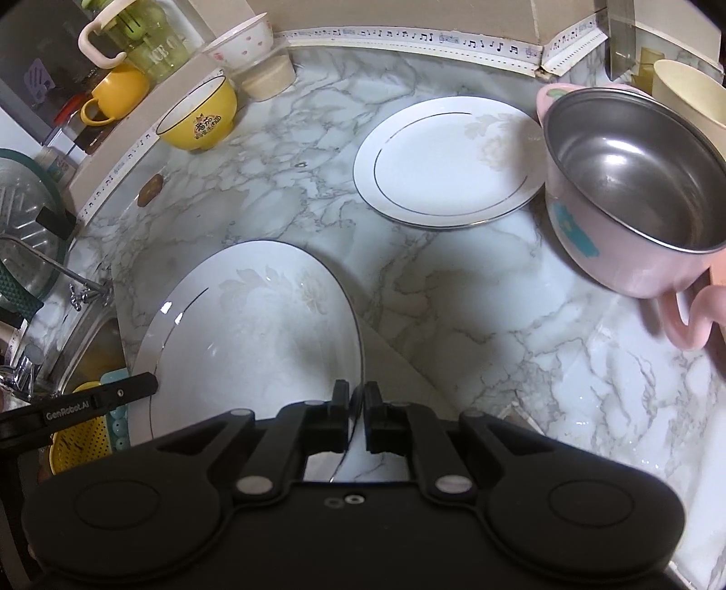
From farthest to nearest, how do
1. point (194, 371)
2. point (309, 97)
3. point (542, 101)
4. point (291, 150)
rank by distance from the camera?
point (309, 97), point (291, 150), point (194, 371), point (542, 101)

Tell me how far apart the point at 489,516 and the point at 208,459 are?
0.056m

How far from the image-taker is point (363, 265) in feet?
0.778

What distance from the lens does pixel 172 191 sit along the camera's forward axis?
1.407 feet

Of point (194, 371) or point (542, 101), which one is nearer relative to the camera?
point (542, 101)

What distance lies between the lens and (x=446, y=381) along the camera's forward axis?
183mm

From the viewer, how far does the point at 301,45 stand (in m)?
0.380

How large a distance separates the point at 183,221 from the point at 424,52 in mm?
331

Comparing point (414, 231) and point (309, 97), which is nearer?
point (414, 231)

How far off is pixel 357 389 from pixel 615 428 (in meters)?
0.142

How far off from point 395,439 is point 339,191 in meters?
0.233

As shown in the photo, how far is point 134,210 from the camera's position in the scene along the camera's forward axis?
0.469 meters

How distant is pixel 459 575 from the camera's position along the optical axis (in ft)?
0.115

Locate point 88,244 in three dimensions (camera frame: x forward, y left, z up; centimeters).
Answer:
(46.1, 48.0, 11.6)

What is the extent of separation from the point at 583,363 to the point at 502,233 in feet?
0.327

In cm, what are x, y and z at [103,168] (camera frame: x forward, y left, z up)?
(41.8, 42.7, 23.8)

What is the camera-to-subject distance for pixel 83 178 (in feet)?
1.315

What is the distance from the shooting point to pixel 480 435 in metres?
0.076

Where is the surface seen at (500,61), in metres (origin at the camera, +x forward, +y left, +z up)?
(0.202, -0.119, 0.203)

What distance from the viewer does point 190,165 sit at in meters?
0.442

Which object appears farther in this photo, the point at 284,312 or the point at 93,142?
the point at 93,142

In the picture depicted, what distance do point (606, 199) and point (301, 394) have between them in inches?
8.78

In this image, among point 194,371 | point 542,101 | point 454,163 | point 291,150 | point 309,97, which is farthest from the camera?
point 309,97
